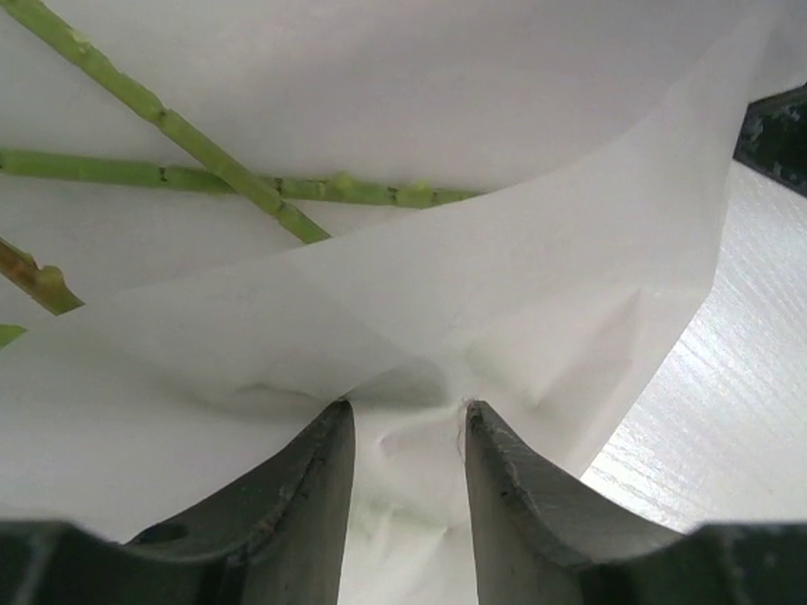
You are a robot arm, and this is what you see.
(1) The thin green stems at (160, 171): which way does the paper at (490, 280) have to move to get there, right or left?
Solution: left
(2) In the displayed image, does the thin green stems at (160, 171) lie down or up relative to the paper at (490, 280)?
Solution: up
(3) Looking at this image, if the gripper moves 0.7 cm forward, will the fingertips travel beyond the thin green stems at (160, 171)?
Solution: no
